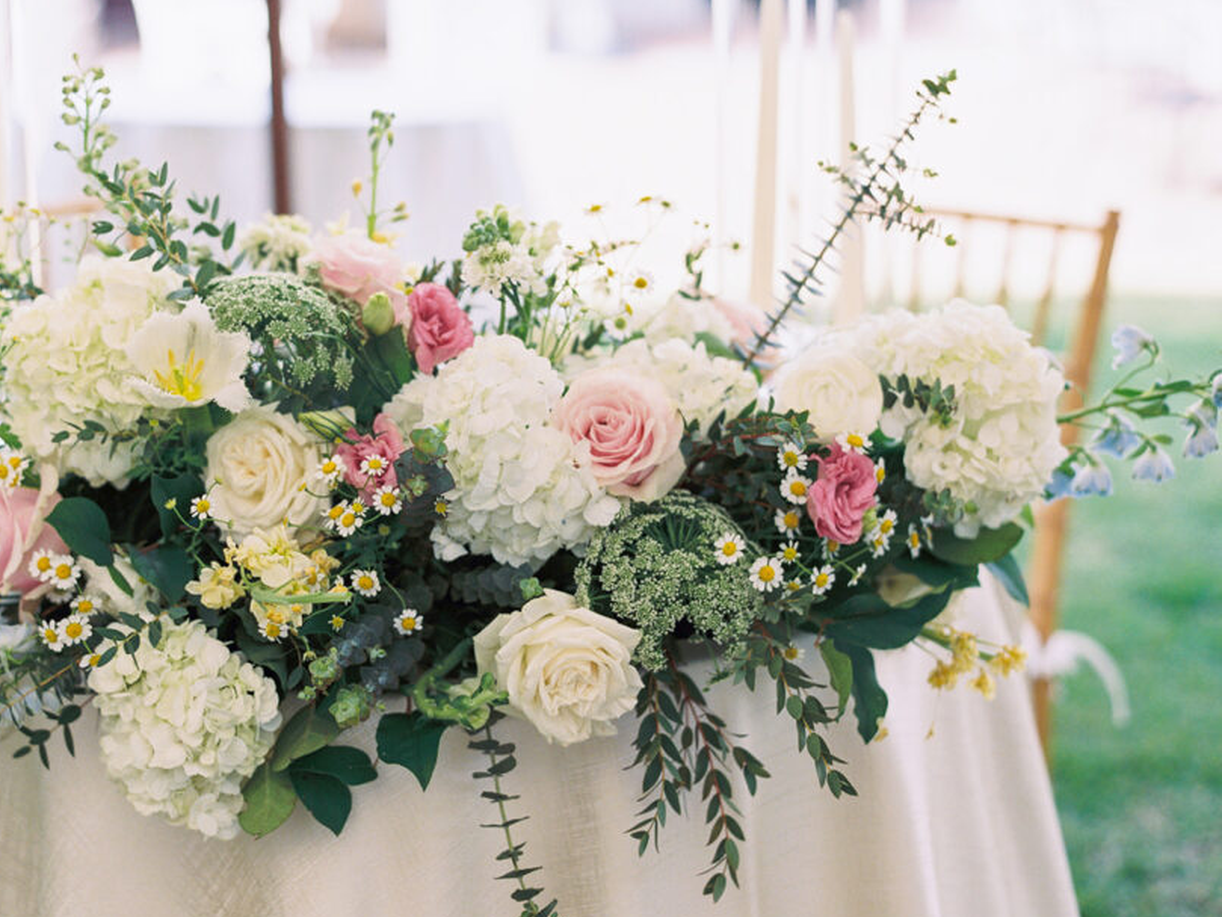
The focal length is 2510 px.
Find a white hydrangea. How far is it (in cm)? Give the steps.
Location: (82, 364)
Edges: (58, 467), (114, 259)
Span in the image = √((114 - 58)² + (467 - 259)²) = 215 px
True span ≈ 13.7 cm
Depth = focal length · true span / span in the image = 2510 · 13.7 / 215 = 159.9 cm
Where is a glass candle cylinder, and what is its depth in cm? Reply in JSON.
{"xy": [759, 74], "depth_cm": 202.7}
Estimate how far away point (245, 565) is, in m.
1.530
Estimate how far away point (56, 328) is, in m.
1.576
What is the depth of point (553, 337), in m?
1.750
